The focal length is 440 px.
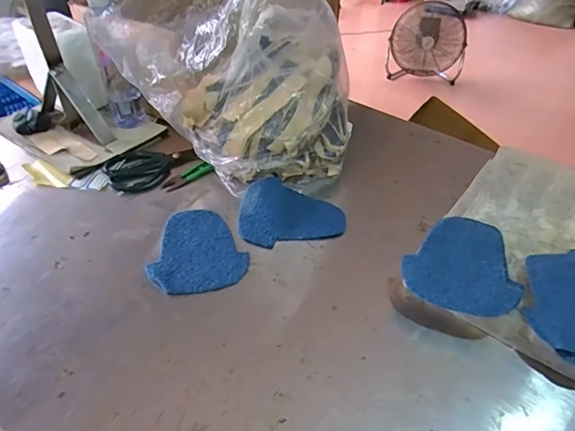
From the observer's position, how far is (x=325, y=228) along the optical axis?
638mm

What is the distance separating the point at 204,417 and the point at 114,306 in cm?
18.8

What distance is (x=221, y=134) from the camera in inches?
27.03

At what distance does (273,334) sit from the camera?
0.50 m

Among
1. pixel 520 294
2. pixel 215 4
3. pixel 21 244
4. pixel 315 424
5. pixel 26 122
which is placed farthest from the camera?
pixel 26 122

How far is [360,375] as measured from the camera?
18.27 inches

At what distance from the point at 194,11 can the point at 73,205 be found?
364 millimetres

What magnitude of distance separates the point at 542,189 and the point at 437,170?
0.16 meters

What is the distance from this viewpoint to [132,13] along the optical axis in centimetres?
70.0

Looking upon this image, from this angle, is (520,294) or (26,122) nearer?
(520,294)

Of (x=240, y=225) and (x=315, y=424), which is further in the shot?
(x=240, y=225)

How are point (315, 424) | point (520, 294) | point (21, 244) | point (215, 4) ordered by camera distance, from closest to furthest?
point (315, 424) → point (520, 294) → point (21, 244) → point (215, 4)

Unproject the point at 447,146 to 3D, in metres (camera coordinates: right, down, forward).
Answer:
(0.298, -0.129, 0.829)

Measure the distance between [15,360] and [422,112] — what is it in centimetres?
189.6

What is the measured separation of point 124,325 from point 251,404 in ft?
0.59

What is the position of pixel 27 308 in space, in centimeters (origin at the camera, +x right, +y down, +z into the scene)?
(-31.5, 11.3, 53.7)

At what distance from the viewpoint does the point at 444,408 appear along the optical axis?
439 mm

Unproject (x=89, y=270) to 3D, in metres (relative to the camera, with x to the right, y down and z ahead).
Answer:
(-0.262, 0.072, 0.586)

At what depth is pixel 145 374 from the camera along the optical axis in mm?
467

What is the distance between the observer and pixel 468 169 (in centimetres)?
76.4

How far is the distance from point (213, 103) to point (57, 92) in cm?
37.3

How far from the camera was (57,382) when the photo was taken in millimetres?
459

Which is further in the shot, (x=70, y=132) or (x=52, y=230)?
(x=70, y=132)
